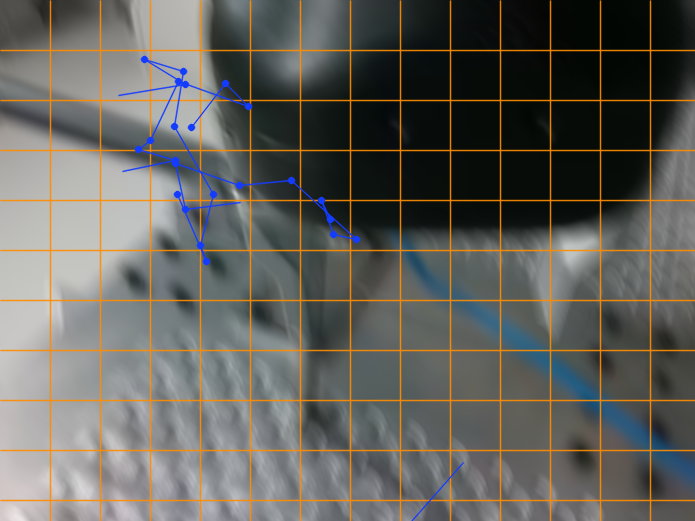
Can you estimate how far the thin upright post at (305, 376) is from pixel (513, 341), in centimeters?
12.4 cm
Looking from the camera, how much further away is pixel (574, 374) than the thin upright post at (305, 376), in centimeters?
5.1 cm
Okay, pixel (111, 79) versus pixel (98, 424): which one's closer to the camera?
pixel (98, 424)
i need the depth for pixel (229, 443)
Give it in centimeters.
28.7 cm
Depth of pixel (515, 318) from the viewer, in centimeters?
35.6 cm
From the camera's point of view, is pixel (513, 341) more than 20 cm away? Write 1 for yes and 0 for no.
1
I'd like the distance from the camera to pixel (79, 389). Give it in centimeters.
30.5 cm
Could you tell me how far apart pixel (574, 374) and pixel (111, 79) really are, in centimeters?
181.3 cm
